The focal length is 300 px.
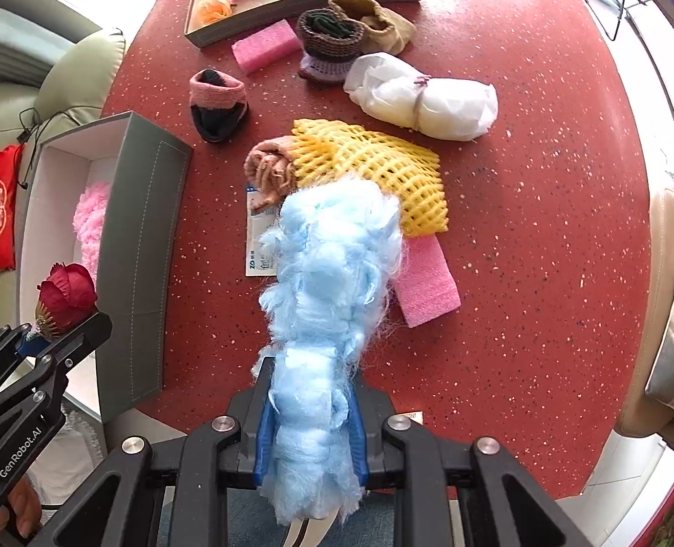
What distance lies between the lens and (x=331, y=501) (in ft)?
0.273

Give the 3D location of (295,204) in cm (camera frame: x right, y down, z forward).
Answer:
(-1.5, -2.6, 10.9)

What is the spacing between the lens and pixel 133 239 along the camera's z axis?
0.212m

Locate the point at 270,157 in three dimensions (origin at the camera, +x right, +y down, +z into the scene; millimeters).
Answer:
(-44, -80, 192)

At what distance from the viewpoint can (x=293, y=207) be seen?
0.109 meters

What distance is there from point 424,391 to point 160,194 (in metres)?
0.294

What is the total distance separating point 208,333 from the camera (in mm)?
264

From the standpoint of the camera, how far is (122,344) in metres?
0.211

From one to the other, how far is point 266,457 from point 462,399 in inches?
8.34

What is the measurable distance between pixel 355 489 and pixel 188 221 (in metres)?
0.272

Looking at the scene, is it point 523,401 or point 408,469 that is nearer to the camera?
point 408,469

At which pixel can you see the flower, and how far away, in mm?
(68,295), 107 mm

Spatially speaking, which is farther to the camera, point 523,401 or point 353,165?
point 523,401

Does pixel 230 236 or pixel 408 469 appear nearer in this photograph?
pixel 408 469

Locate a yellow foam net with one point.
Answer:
(375,168)

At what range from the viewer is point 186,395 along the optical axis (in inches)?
10.59

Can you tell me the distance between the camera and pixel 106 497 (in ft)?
0.131

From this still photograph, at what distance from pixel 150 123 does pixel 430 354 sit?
30.8 centimetres

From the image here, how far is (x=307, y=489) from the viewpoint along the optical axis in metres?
0.076
